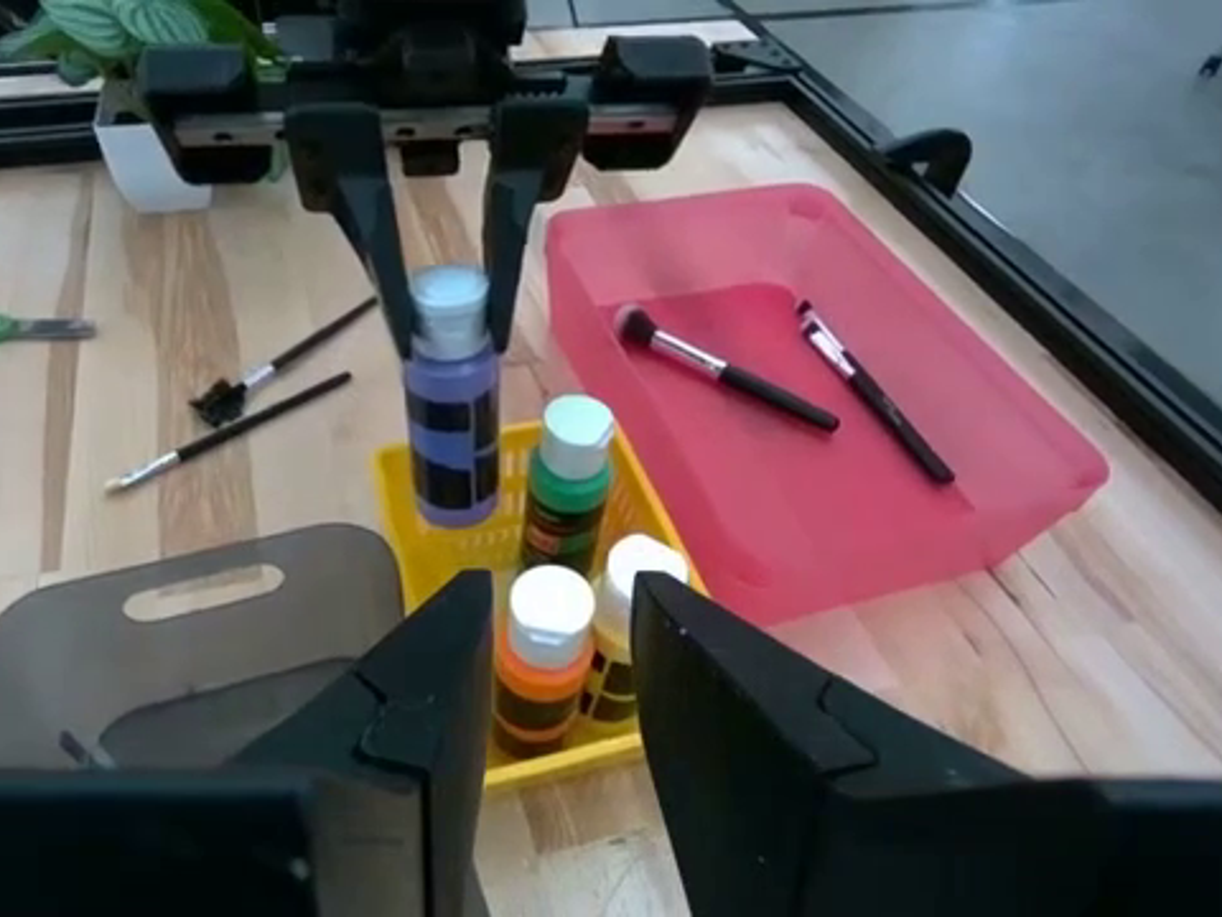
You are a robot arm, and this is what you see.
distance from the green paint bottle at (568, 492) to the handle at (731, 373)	19cm
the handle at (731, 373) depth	47cm
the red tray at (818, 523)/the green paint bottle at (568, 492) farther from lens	The red tray
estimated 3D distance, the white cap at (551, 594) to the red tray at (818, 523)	22cm
